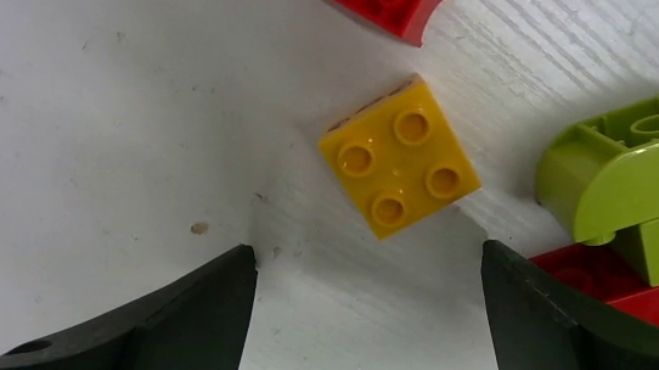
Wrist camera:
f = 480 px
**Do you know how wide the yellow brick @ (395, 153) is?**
0.030 m.

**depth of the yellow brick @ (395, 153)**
0.121 m.

